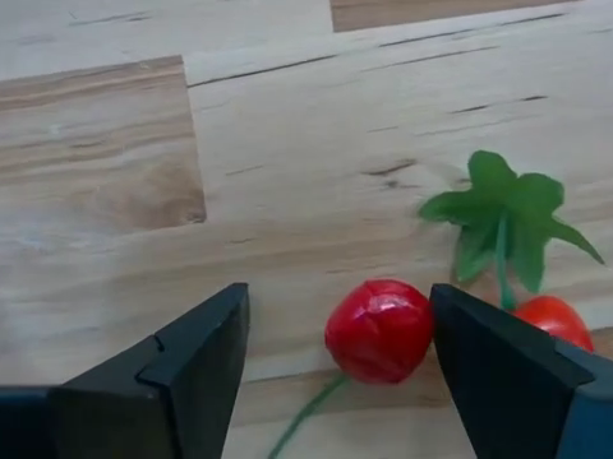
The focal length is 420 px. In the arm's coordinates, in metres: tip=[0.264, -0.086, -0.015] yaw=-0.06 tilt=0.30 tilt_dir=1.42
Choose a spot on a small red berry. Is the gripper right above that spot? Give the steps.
Small red berry: pixel (379, 333)
Spot straight below the gripper: (348, 304)
Gap right in the image ≈ 0.005 m
Gap up in the image ≈ -0.003 m
Image right, in the arm's axes = (cos(yaw), sin(yaw)) = (cos(-0.06), sin(-0.06)) = (0.998, -0.060)
Image up, in the arm's axes = (-sin(yaw), cos(yaw)) = (0.060, 0.998)
Move = gap right · image right + gap up · image up = 0.005 · (0.998, -0.060) + (-0.003) · (0.060, 0.998) = (0.005, -0.003) m
New position = tip + move = (0.264, -0.086) + (0.005, -0.003) = (0.269, -0.089) m
Length of the move = √(0.005² + (-0.003)²) = 0.006 m
Lined up (within 0.02 m)? 0.006 < 0.02, so yes
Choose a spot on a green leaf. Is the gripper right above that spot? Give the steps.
Green leaf: pixel (510, 217)
Spot straight below the gripper: (348, 304)
Gap right in the image ≈ 0.043 m
Gap up in the image ≈ 0.024 m
Image right, in the arm's axes = (cos(yaw), sin(yaw)) = (cos(-0.06), sin(-0.06)) = (0.998, -0.060)
Image up, in the arm's axes = (-sin(yaw), cos(yaw)) = (0.060, 0.998)
Move = gap right · image right + gap up · image up = 0.043 · (0.998, -0.060) + 0.024 · (0.060, 0.998) = (0.044, 0.021) m
New position = tip + move = (0.264, -0.086) + (0.044, 0.021) = (0.308, -0.065) m
Length of the move = √(0.044² + 0.021²) = 0.049 m
Lined up (within 0.02 m)? 0.049 ≥ 0.02, so no
